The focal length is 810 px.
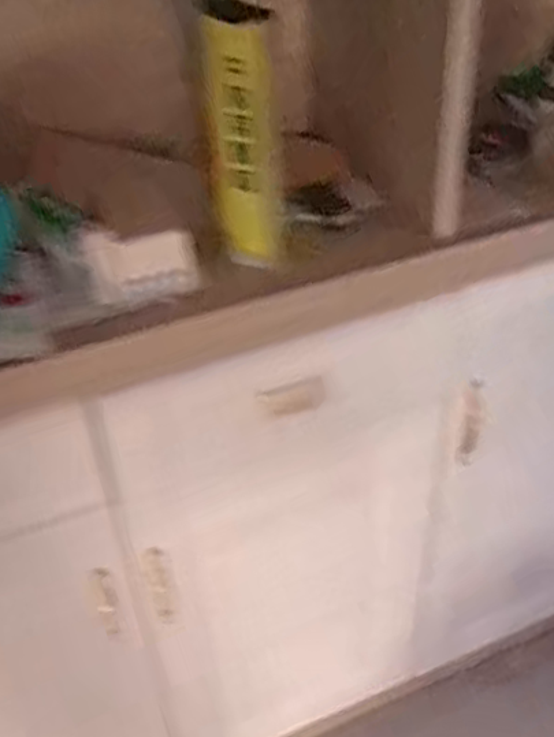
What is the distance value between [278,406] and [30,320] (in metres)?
0.248

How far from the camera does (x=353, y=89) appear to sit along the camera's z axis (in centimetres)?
108.4

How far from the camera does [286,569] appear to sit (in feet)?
3.234

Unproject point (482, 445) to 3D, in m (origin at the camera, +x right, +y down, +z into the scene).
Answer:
(0.258, 0.097, 1.011)

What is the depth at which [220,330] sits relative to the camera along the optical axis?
733 mm

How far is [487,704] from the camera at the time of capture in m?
1.415

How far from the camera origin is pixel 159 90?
94.0 centimetres

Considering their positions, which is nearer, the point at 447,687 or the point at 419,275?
the point at 419,275

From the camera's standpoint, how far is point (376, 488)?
960 mm

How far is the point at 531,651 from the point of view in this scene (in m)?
1.477

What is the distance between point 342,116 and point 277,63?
7.35 inches

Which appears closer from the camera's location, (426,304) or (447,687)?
(426,304)

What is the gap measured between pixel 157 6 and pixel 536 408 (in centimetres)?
64.8

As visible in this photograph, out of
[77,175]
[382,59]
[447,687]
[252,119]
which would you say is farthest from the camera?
[447,687]

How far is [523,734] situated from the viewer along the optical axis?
137.0 cm

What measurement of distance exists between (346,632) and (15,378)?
0.657 meters

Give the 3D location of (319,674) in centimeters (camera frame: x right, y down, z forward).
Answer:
(6.1, 44.1, 115.2)

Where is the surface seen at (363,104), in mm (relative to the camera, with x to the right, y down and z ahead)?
(118, -360, 1107)

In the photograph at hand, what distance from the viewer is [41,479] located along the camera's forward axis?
0.749m

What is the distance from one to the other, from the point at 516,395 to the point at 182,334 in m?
0.478

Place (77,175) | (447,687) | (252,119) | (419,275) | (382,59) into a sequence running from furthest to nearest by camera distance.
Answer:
(447,687) → (382,59) → (77,175) → (419,275) → (252,119)

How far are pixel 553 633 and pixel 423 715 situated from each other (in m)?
0.292
